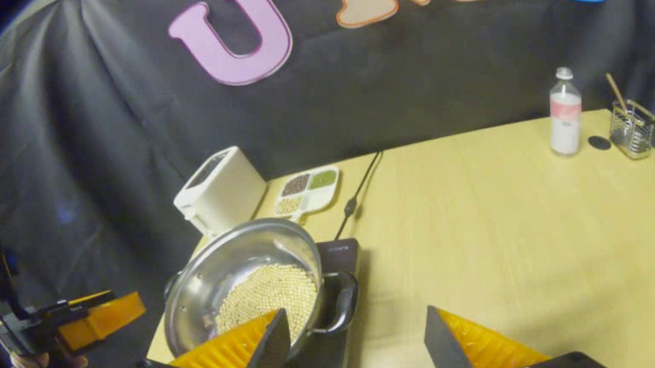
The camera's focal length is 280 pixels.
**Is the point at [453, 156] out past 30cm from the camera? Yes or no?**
yes

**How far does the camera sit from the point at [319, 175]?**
67.8cm

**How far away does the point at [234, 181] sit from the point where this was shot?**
64.2cm

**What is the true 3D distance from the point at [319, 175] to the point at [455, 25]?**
50.6cm

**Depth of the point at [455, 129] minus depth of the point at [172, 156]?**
-16.5cm

